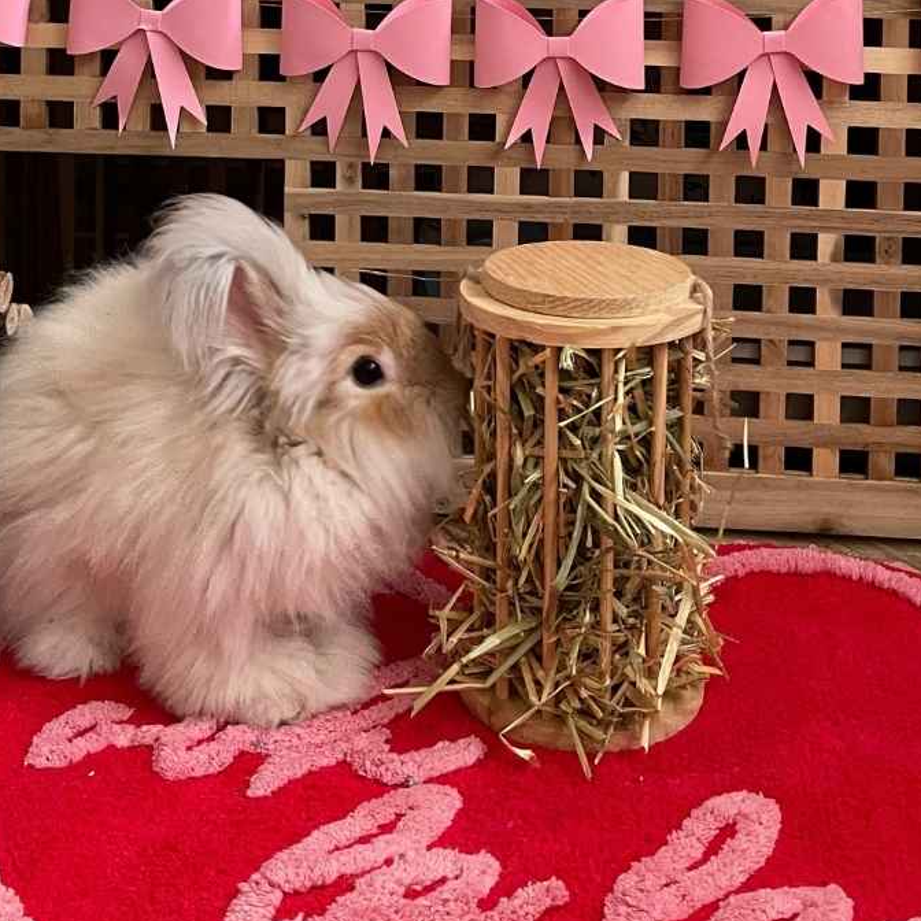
Depth reading at the wooden rabbit hutch @ [801, 256]? Report lengths in m.
1.76 m
How far does the camera sit from the point at [872, 225]? Report lengths in m.
1.73 m
How far away from the viewer does the hay feeder wooden lid sit? Report lengths in m.
1.41 m
Depth comparison between the point at [696, 224] and the point at [173, 284]: which is farther?
The point at [696, 224]
Work out how far the wooden rabbit hutch @ [801, 256] is from the hay feeder wooden lid @ [581, 293]. Report lengths in m.
0.39 m
does the point at [291, 710] exceed 0.7 m in distance from the camera
Write 1 for yes and 0 for no.
1
Length of the straight line joining the point at [173, 284] and the point at [696, 224]? Report lengths in m.
0.47 m
how far apart the point at [291, 710] and the point at [872, 225]
Report lengths in m.
0.56 m
